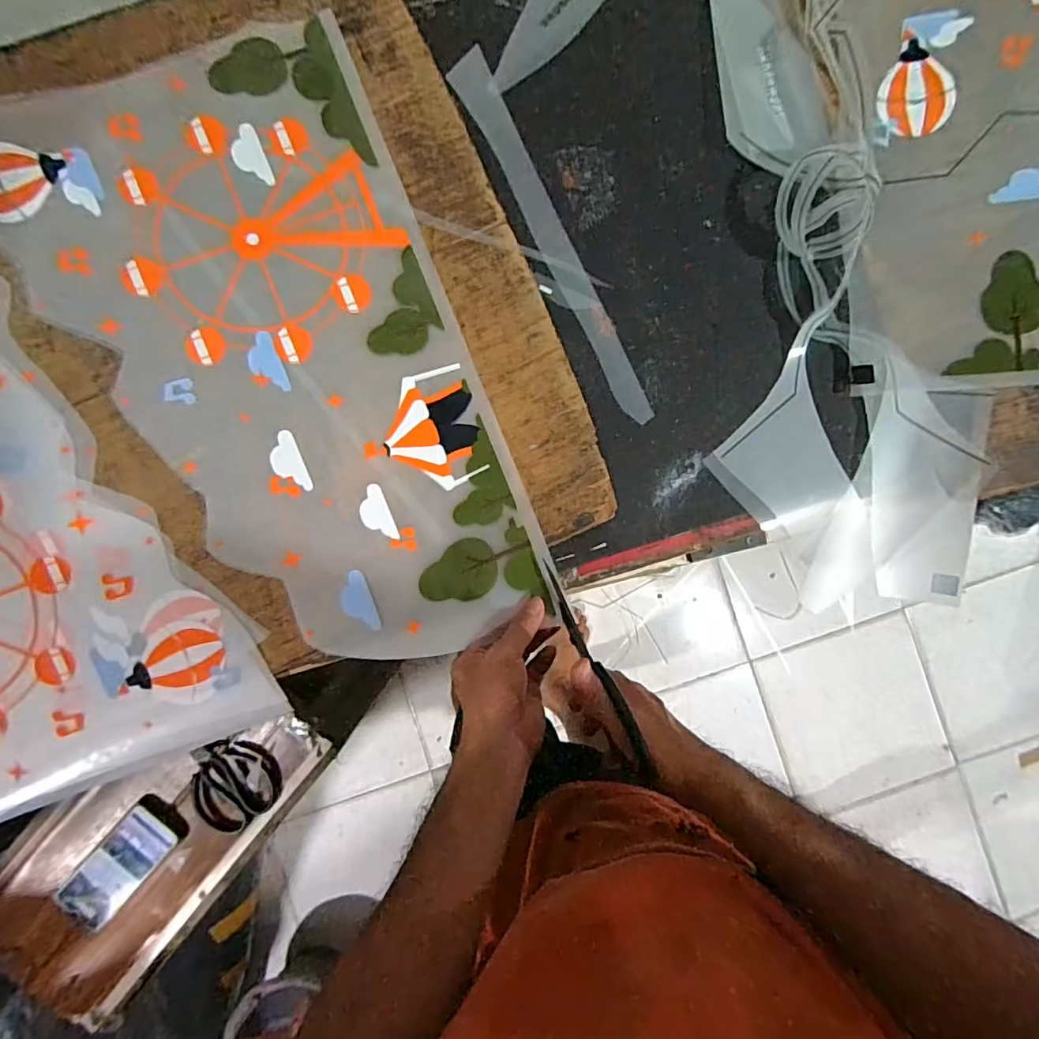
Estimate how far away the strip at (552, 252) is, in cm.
50.5
